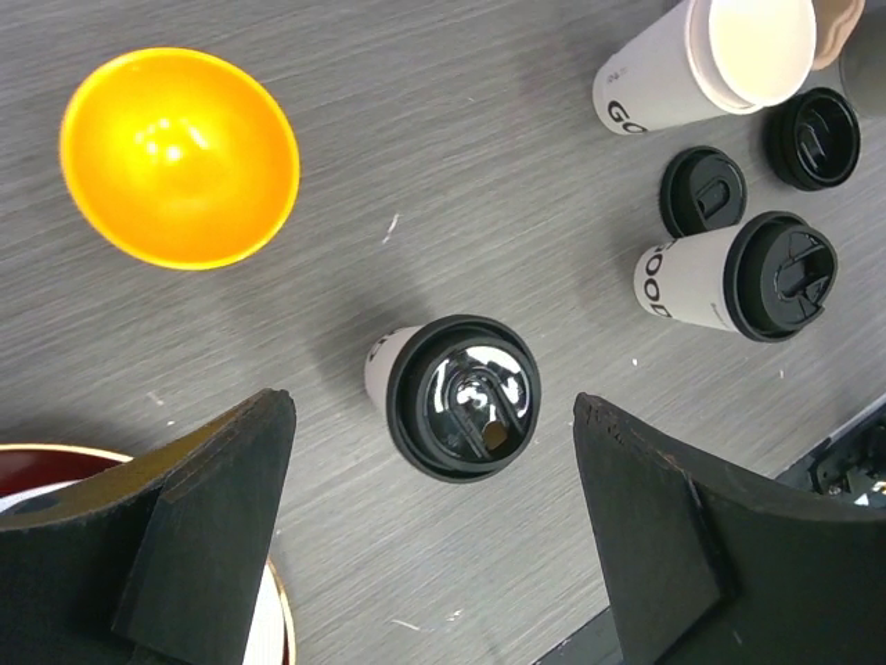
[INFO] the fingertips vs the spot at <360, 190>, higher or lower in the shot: lower
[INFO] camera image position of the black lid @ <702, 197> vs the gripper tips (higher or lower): higher
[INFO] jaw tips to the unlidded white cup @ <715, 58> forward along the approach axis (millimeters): 241
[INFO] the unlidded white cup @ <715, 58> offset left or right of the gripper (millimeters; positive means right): 163
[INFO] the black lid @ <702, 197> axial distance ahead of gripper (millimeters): 304
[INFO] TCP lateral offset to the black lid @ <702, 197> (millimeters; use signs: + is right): 227
